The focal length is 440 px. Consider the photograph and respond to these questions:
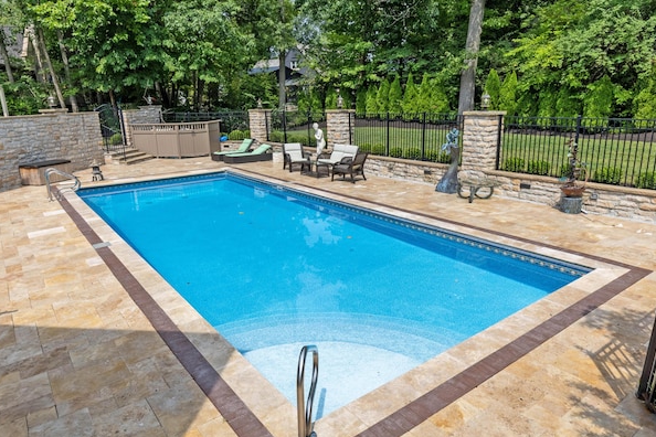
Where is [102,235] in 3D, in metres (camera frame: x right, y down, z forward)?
(-4.30, 0.33, 8.42)

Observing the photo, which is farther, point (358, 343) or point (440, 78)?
point (440, 78)

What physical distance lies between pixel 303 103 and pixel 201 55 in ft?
26.2

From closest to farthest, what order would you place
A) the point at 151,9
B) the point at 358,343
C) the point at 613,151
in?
1. the point at 358,343
2. the point at 613,151
3. the point at 151,9

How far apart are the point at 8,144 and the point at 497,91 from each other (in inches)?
722

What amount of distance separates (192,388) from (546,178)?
349 inches

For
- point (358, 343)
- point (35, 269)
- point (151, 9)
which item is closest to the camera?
point (358, 343)

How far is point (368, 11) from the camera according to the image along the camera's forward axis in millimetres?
24532

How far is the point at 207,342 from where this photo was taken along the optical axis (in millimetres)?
4669

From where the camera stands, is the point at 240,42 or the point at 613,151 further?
the point at 240,42

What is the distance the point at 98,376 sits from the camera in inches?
161

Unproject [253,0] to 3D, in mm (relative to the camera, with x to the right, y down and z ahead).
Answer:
(-4242, -12398, 25199)

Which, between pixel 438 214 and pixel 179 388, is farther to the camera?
pixel 438 214

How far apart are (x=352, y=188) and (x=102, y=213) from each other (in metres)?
6.67

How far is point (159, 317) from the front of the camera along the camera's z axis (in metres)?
5.22

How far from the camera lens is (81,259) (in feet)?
23.5

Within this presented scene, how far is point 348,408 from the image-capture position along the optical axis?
3659 mm

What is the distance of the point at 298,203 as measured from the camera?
39.3 feet

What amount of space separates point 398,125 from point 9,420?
58.0 ft

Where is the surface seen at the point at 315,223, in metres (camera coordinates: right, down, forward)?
(-0.30, 0.12, 10.34)

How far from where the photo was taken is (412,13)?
76.4ft

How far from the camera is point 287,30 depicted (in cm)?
2527

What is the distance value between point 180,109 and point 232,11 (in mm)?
6871
